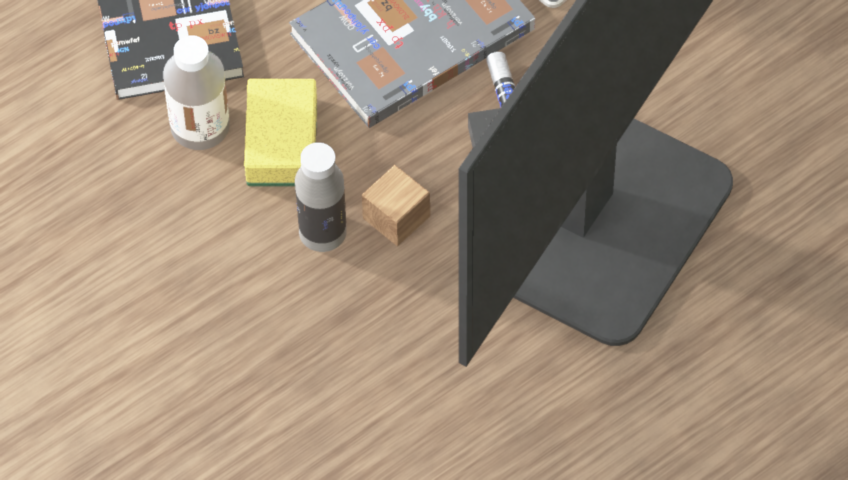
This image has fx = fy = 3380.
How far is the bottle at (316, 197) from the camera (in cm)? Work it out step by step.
Actual size ≈ 4.3 cm
Edge pixels: (296, 199), (344, 195)
Size in pixels = √((344 − 296)² + (199 − 195)²) = 48 px
Depth = focal length × actual size / size in pixels = 3380 × 4.3 / 48 = 302.8 cm
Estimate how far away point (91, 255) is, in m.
3.08
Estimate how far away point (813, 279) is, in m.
3.06
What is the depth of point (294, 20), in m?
3.18
